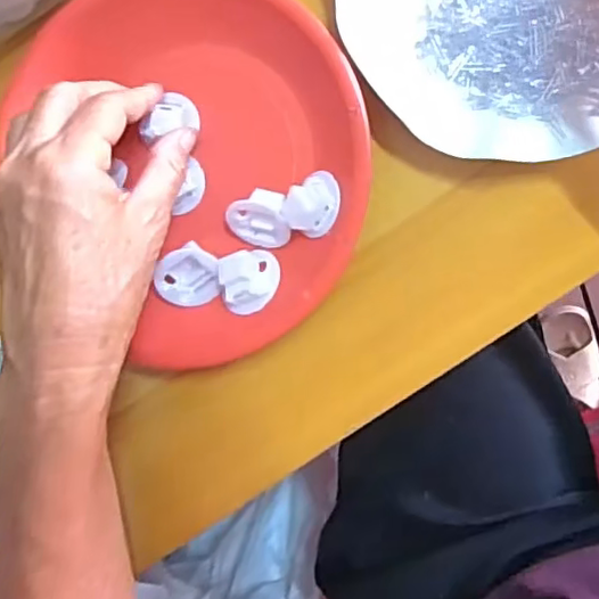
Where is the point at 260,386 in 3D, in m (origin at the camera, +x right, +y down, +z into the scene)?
(-0.016, 0.041, 0.375)

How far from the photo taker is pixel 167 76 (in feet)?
1.190

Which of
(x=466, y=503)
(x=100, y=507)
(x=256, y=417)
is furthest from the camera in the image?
(x=466, y=503)

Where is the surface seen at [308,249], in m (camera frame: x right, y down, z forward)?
(0.006, -0.026, 0.336)

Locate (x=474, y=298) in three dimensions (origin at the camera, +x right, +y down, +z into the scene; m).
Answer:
(0.089, -0.001, 0.333)

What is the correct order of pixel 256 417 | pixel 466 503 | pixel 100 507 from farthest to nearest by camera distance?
pixel 466 503, pixel 256 417, pixel 100 507

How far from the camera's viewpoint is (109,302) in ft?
0.975

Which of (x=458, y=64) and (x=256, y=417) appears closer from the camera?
(x=458, y=64)

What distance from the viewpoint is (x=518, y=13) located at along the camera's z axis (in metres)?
0.279

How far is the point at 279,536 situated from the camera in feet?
2.124

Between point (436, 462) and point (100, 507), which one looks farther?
point (436, 462)

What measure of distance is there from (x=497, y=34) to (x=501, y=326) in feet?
0.477

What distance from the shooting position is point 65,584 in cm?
31.7

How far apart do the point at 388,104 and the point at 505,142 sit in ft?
0.193

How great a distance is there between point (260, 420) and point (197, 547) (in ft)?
1.429

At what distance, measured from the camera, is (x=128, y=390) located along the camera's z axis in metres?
0.405

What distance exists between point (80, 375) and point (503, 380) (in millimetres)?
248

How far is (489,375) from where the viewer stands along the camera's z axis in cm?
41.7

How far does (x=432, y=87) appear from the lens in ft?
0.997

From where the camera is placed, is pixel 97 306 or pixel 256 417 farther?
pixel 256 417

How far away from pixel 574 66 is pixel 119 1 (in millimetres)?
231

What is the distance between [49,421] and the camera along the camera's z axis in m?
0.296

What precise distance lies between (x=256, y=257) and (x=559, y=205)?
155mm
